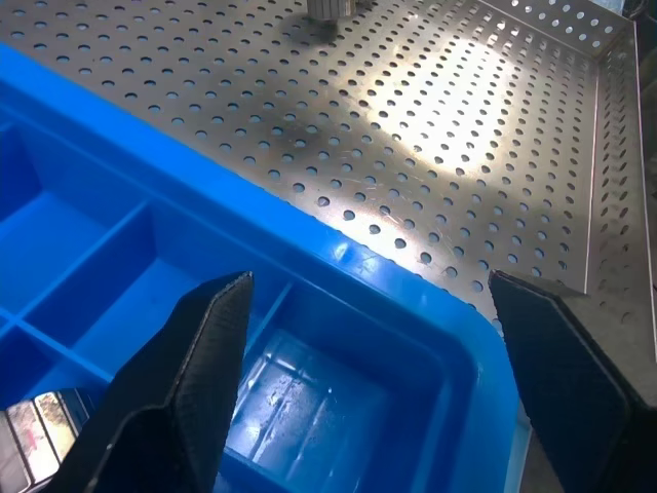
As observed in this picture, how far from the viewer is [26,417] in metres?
0.098

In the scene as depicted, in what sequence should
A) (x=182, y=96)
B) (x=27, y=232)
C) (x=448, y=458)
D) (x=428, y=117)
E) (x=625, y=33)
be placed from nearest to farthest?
(x=448, y=458) → (x=27, y=232) → (x=182, y=96) → (x=428, y=117) → (x=625, y=33)

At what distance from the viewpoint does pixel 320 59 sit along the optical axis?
0.278 metres

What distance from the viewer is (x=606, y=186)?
271 mm

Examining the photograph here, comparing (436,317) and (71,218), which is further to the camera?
(71,218)

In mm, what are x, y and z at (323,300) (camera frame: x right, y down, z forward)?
(-1, 17, 129)

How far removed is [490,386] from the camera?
11.0 centimetres

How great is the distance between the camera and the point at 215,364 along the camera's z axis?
2.92 inches

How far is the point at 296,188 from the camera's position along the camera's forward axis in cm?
21.1

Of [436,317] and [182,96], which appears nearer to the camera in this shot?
[436,317]

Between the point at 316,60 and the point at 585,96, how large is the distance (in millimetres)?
254

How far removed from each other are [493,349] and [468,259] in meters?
0.106

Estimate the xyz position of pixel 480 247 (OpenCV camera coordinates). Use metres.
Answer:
(0.084, 0.000, 0.223)

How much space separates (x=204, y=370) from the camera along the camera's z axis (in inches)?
2.71

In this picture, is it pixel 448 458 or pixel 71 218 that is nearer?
pixel 448 458

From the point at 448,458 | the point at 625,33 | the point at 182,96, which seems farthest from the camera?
the point at 625,33

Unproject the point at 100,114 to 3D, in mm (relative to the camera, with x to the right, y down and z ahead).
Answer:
(-72, -42, 126)

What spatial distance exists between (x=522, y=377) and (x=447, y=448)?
34mm

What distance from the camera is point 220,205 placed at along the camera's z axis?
0.121 metres

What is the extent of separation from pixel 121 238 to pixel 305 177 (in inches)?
4.23

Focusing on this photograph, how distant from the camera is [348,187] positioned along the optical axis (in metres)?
0.220

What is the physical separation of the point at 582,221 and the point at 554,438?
235 millimetres
